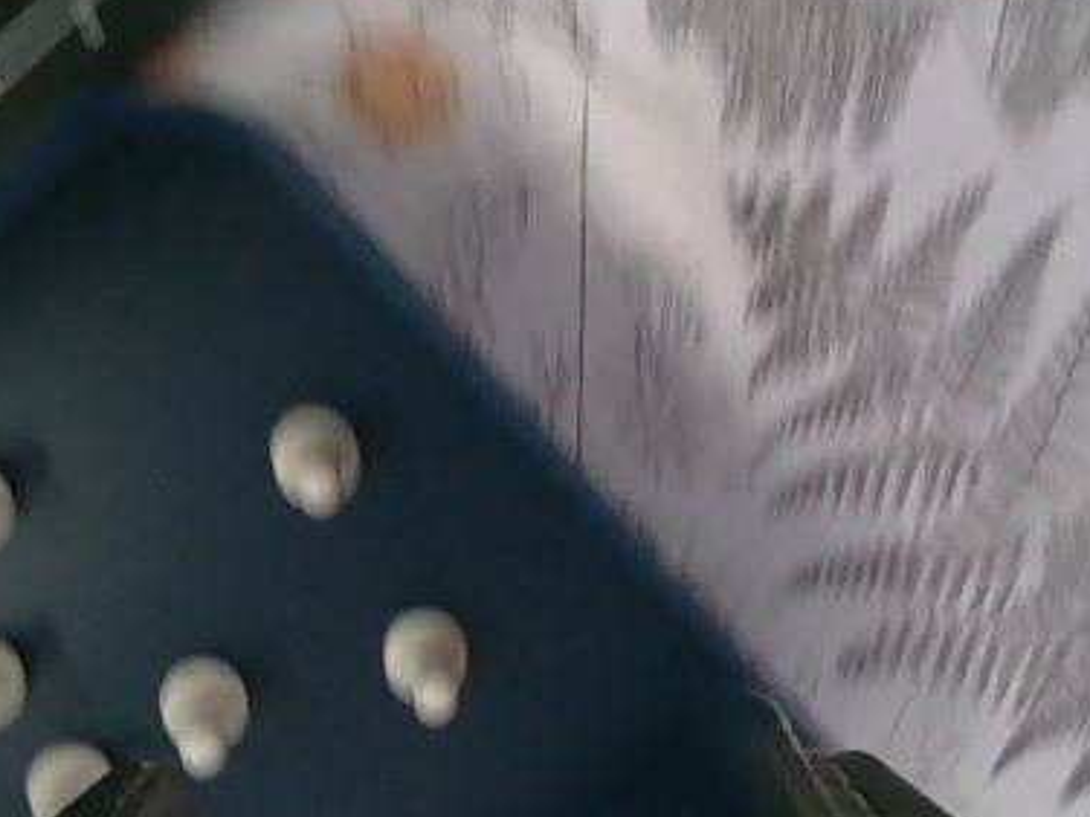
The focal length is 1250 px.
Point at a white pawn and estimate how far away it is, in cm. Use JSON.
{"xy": [204, 702], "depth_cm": 23.2}
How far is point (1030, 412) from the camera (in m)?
0.254
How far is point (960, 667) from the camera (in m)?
0.262
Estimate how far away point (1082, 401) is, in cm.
25.5
